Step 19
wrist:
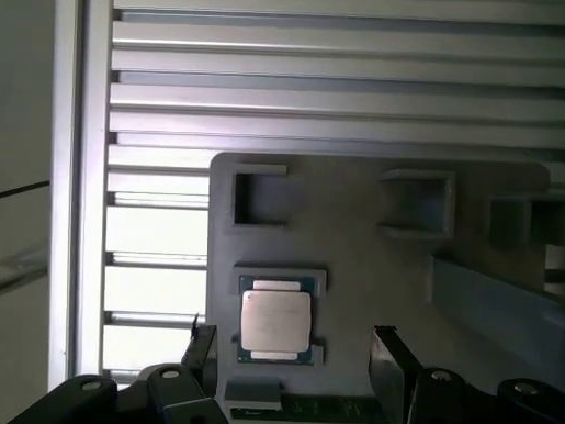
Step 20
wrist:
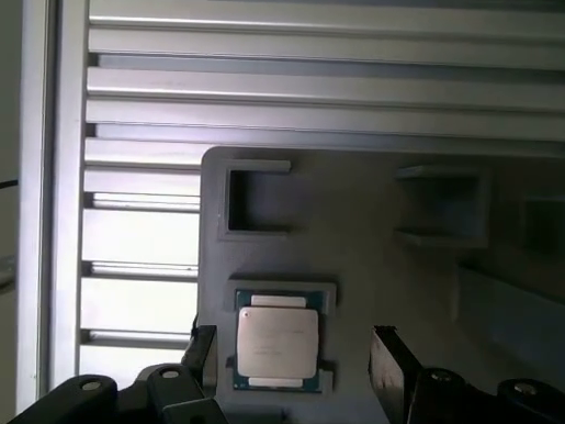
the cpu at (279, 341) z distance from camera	22.7 cm
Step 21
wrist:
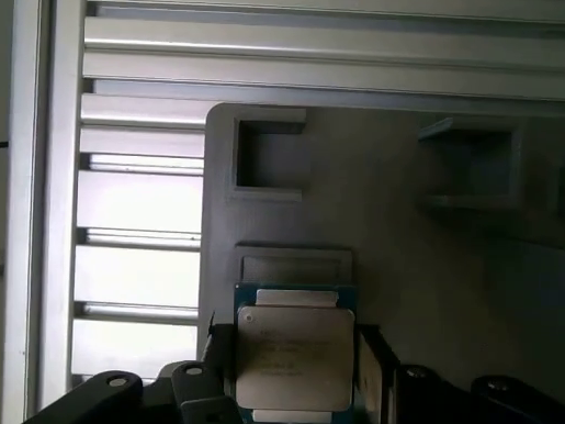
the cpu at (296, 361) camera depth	15.7 cm
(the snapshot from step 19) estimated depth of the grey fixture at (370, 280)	28.1 cm
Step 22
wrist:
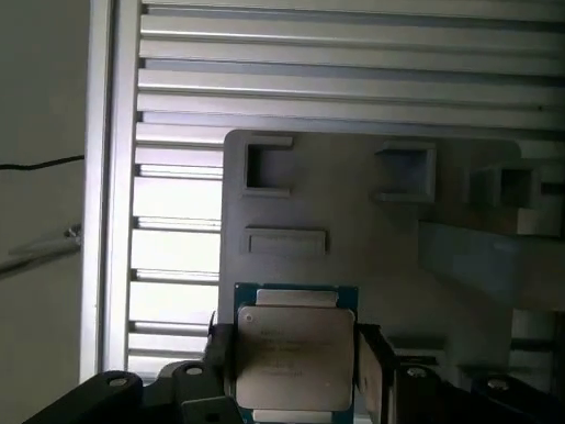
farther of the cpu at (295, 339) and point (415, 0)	Point (415, 0)
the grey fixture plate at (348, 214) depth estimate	31.9 cm
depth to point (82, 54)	111.9 cm
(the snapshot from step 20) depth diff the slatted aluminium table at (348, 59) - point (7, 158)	-80.0 cm
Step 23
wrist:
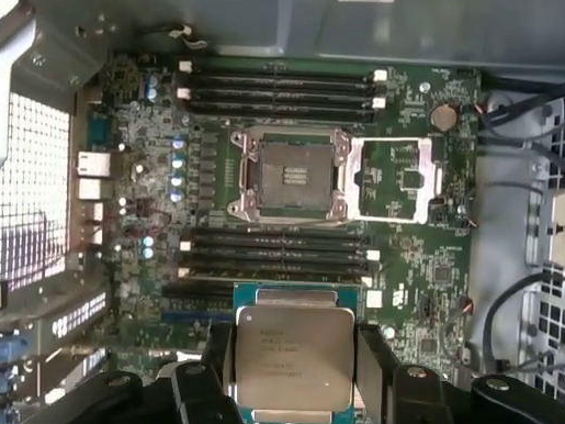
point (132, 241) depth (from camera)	33.9 cm
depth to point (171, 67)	33.5 cm
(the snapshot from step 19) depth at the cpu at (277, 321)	26.5 cm
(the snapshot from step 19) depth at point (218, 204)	27.5 cm
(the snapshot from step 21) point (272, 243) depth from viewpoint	22.0 cm
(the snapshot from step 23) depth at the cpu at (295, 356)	15.9 cm
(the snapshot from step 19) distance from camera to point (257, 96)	27.9 cm
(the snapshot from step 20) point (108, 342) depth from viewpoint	24.8 cm
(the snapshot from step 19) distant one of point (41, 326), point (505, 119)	Point (41, 326)
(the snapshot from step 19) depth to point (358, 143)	28.4 cm
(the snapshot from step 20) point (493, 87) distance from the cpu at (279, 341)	18.4 cm
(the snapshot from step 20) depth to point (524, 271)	24.6 cm
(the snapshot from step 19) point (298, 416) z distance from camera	26.2 cm
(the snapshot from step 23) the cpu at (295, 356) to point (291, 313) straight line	1.6 cm
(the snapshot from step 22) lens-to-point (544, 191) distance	33.1 cm
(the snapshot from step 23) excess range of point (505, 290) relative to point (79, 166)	6.7 cm
